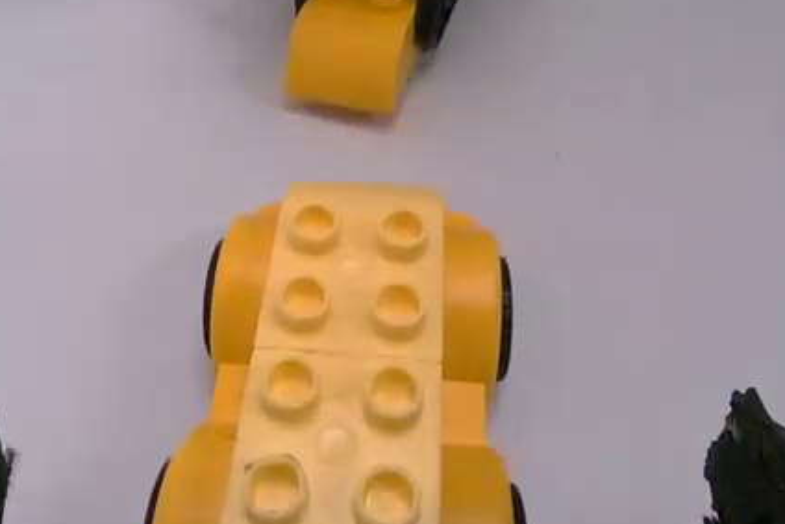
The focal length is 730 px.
The gripper needs to line up with the car seen at x=345, y=376; what side-to-side move does that take? 1 millimetre to the left to line up with the car seen at x=345, y=376.
How far away along the pointing direction is the car seen at x=345, y=376 from the gripper fingertips? 23 millimetres forward.
